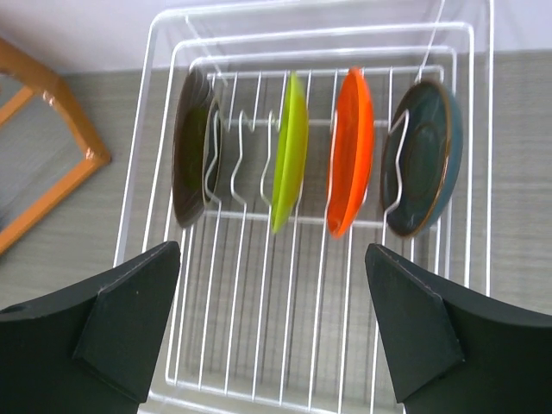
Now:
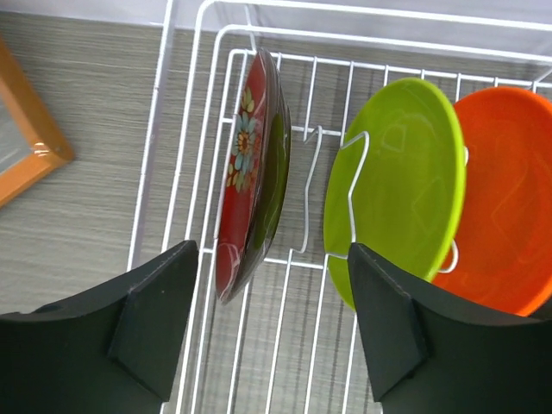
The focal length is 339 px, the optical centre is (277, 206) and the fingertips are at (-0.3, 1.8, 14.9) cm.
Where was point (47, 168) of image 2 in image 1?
[92, 166]
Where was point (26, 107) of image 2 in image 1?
[81, 128]
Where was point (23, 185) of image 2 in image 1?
[78, 179]
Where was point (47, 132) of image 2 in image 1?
[93, 144]
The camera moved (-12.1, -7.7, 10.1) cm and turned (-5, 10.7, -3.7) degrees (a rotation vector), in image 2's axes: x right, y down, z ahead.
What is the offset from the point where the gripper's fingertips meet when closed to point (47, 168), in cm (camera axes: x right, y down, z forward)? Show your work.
Match in image 1: (92, 166)
Lens distortion: small
Corrected for the turn = (92, 166) rotated by (5, -10.7, 3.7) degrees = (0, 112)
Disparity in y = 112 - 168 = -56 px
Pixels from centre = 112 - 206 = -94 px
Depth = (focal length × move down - pixels from centre × move ahead) / disparity = (339 × (-7.7) - (-94) × 10.1) / (-56) = (-2610.3 - (-949.4)) / (-56) = -1660.9 / (-56) = 29.7 cm
Right of the camera ≈ -20.5 cm
Down from the camera ≈ -3.4 cm
From the fingertips = (right, down, depth) - fingertips = (-20.5, -3.4, 29.7) - (-0.3, 1.8, 14.9) = (-20.2, -5.2, 14.8) cm
Between the fingers? no
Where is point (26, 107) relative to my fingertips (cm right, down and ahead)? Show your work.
Match in image 1: (81, 128)
Lens distortion: small
Corrected for the turn = (81, 128) rotated by (5, -10.7, 3.7) degrees = (-15, 65)
Disparity in y = 65 - 107 = -42 px
Pixels from centre = 65 - 206 = -141 px
Depth = (focal length × move down - pixels from centre × move ahead) / disparity = (339 × (-7.7) - (-141) × 10.1) / (-42) = (-2610.3 - (-1424.1)) / (-42) = -1186.2 / (-42) = 28.2 cm
Right of the camera ≈ -21.2 cm
Down from the camera ≈ -8.4 cm
From the fingertips = (right, down, depth) - fingertips = (-21.2, -8.4, 28.2) - (-0.3, 1.8, 14.9) = (-20.9, -10.2, 13.3) cm
Between the fingers? no
